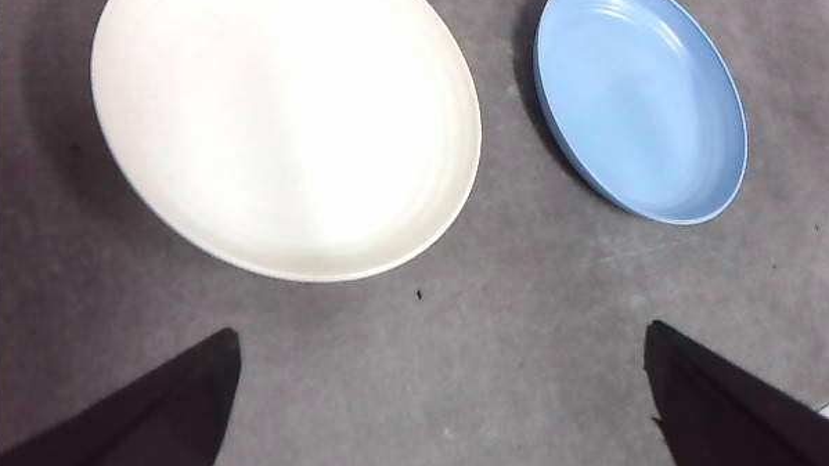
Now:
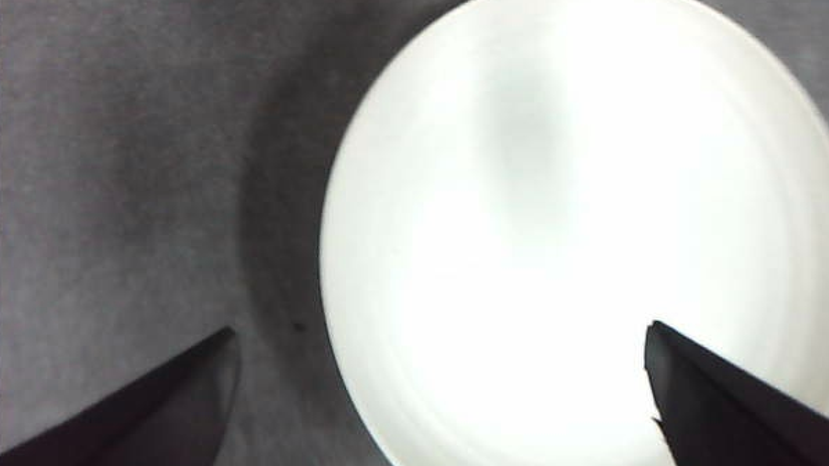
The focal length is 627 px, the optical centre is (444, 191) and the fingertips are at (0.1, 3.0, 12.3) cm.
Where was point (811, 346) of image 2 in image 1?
[453, 177]
